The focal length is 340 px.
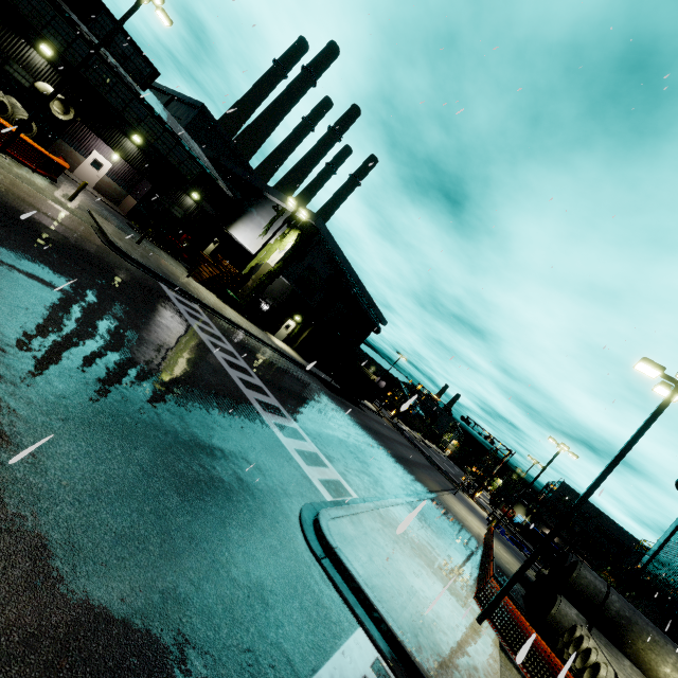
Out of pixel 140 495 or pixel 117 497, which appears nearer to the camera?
pixel 117 497

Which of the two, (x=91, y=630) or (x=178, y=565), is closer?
(x=91, y=630)

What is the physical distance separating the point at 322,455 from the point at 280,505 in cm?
604

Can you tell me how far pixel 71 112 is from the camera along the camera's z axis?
61.9 ft

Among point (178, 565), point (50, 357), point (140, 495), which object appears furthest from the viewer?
point (50, 357)

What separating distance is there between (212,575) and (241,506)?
192 centimetres

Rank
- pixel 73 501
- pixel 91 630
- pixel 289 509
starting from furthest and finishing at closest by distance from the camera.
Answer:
pixel 289 509 → pixel 73 501 → pixel 91 630

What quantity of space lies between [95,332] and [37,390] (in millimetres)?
3405

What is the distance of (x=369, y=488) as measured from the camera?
49.0ft

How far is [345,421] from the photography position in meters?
25.6

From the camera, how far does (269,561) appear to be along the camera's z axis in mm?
6145

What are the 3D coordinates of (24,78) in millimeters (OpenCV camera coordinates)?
(-19081, -15799, 20594)

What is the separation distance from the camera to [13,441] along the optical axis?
442cm

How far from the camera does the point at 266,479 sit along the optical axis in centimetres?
866

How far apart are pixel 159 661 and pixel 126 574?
1.00m

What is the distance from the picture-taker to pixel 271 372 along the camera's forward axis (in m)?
20.3

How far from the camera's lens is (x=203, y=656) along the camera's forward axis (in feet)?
13.0

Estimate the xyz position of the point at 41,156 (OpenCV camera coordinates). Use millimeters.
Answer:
(-14669, -9021, 16734)

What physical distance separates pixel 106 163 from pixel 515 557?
1935 inches

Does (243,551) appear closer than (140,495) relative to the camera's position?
No

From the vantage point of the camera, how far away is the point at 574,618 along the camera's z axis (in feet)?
47.2

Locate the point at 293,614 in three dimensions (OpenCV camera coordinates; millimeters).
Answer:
(-733, 4490, 5516)

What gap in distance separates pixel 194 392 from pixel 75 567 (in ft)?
20.6
